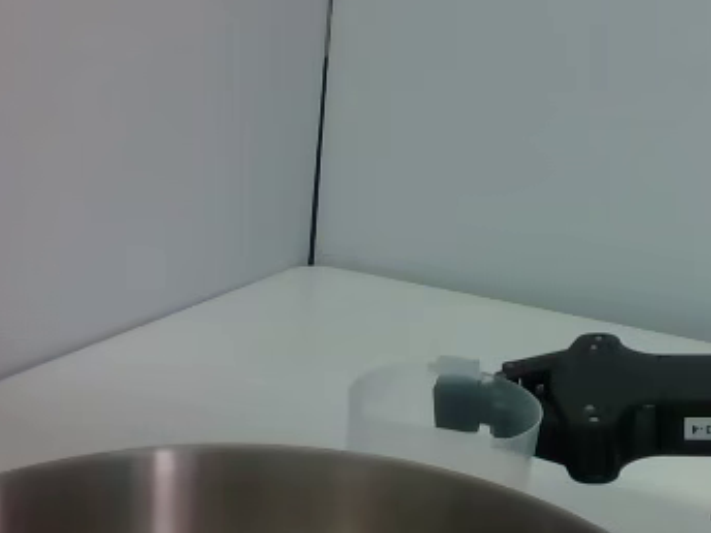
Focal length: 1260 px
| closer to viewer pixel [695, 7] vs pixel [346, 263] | pixel [695, 7] |
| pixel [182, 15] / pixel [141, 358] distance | 204 mm |
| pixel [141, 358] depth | 730 mm |
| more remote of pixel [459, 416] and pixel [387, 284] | pixel [387, 284] |
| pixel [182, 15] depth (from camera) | 761 mm |
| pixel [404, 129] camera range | 943 mm |
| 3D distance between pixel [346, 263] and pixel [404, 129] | 116 mm |
